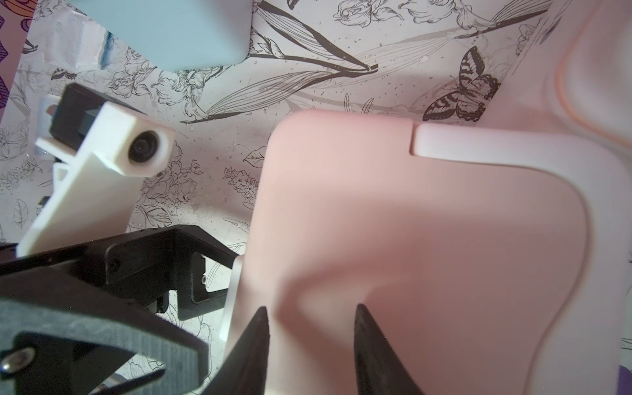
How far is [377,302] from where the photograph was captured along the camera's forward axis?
0.320 ft

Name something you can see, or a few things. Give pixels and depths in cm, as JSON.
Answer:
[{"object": "pink lid", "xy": [427, 239], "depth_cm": 9.5}]

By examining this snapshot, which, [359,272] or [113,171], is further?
[113,171]

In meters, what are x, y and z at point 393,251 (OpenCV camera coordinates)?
(0.037, 0.024, 0.098)

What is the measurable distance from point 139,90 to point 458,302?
454 millimetres

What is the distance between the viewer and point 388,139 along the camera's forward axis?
10.4cm

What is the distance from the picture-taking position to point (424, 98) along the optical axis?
249 mm

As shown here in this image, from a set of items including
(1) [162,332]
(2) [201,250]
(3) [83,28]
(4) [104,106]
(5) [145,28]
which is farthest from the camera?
(3) [83,28]

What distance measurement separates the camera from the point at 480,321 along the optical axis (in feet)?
0.289

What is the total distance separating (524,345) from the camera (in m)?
0.084

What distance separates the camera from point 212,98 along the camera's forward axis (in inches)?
12.29

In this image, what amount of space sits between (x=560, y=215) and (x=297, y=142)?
11.2 centimetres

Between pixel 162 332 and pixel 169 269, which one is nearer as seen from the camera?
pixel 162 332

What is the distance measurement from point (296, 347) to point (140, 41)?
1.180ft

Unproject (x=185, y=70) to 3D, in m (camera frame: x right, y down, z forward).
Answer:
(-0.185, -0.170, 0.329)

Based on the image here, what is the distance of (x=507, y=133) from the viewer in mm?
93

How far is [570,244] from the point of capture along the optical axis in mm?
84

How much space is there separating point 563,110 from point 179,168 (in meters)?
0.369
